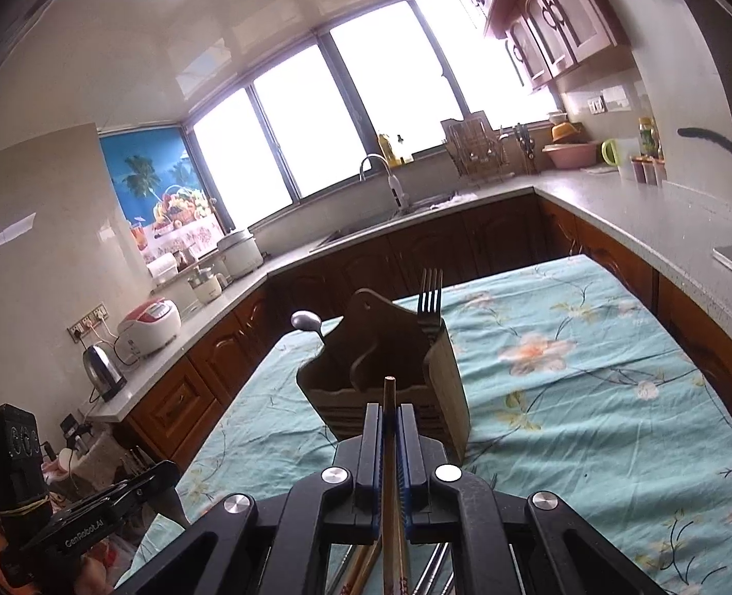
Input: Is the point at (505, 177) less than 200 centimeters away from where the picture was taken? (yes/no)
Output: Yes.
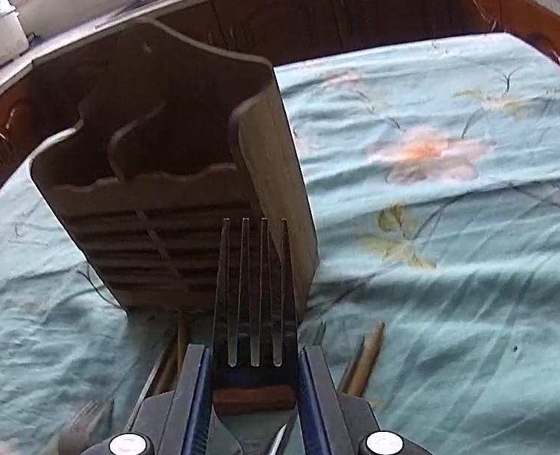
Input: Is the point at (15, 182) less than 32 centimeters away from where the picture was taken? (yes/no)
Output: No.
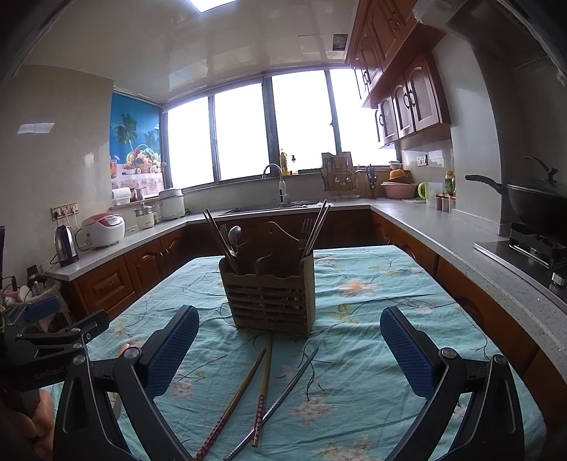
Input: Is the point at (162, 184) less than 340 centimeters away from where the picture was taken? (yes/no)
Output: Yes.
